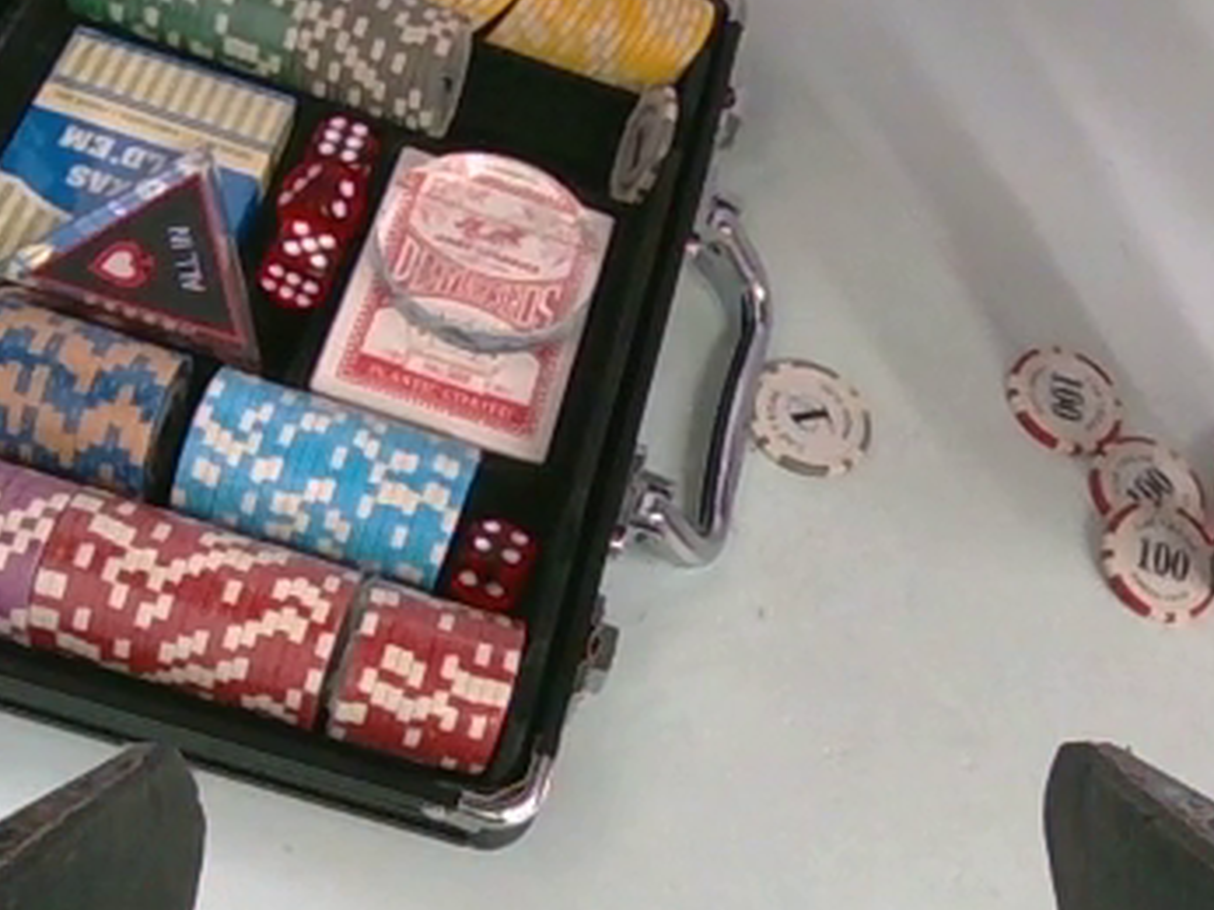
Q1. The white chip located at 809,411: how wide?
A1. Approx. 4 centimetres

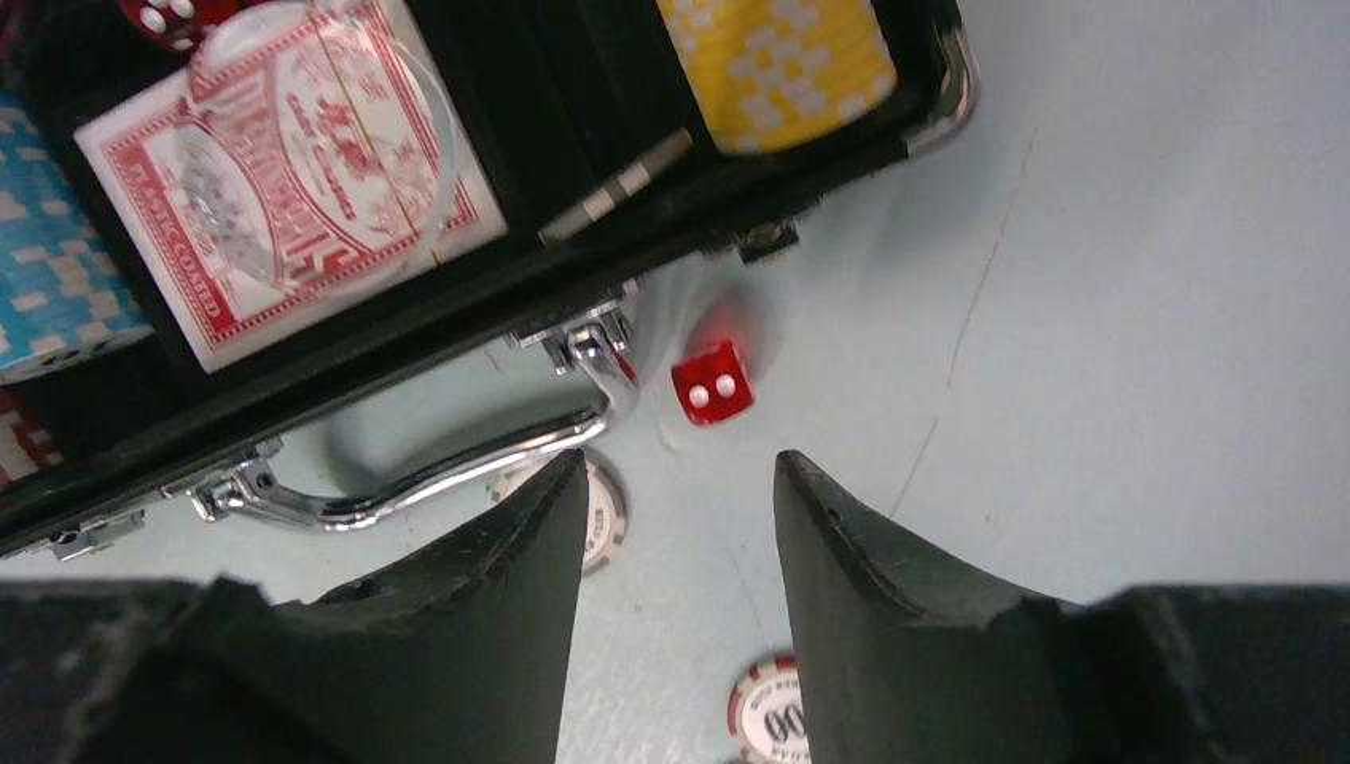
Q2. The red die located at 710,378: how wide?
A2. Approx. 2 centimetres

